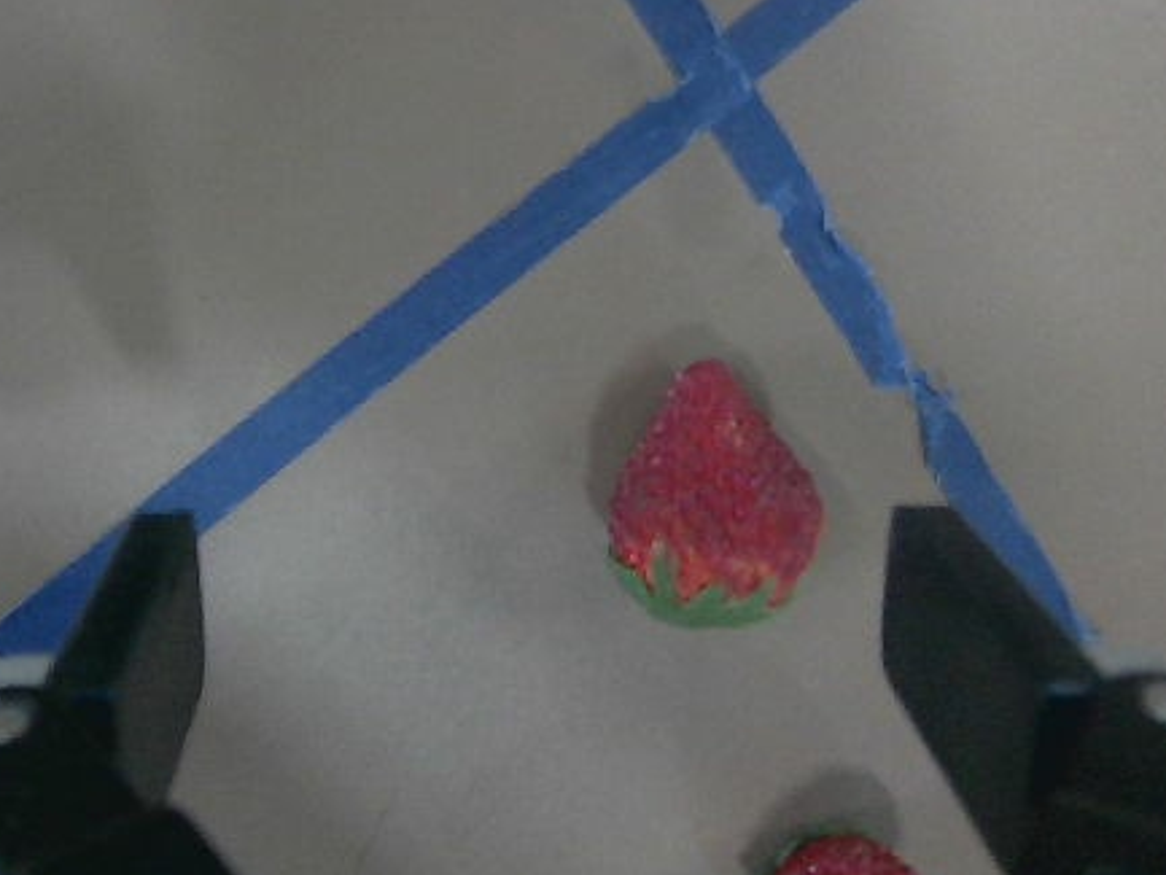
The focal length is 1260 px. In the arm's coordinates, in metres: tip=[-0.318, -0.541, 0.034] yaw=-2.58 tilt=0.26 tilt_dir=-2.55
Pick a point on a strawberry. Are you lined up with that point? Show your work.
Strawberry: pixel (714, 507)
Where the gripper would land: (469, 456)
Error right in the image ≈ 0.029 m
Error up in the image ≈ -0.002 m
Image right, in the arm's axes = (cos(yaw), sin(yaw)) = (cos(-2.58), sin(-2.58)) = (-0.846, -0.533)
Image up, in the arm's axes = (-sin(yaw), cos(yaw)) = (0.533, -0.846)
Move = error right × image right + error up × image up = 0.029 × (-0.846, -0.533) + (-0.002) × (0.533, -0.846) = (-0.026, -0.014) m
Goal = tip + move = (-0.318, -0.541) + (-0.026, -0.014) = (-0.344, -0.555) m
Length of the move = √((-0.026)² + (-0.014)²) = 0.030 m
Lined up (within 0.02 m)? 0.030 ≥ 0.02, so no
